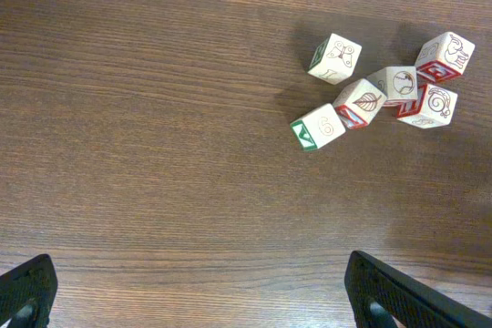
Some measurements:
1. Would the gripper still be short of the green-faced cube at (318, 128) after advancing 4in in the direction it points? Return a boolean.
true
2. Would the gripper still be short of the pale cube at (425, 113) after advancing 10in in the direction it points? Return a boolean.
false
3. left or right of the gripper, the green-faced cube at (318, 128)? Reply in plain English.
Measured against the claw, the green-faced cube at (318, 128) lies right.
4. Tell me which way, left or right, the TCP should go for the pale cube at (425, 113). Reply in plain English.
In the photo, the pale cube at (425, 113) is found to the right of the gripper.
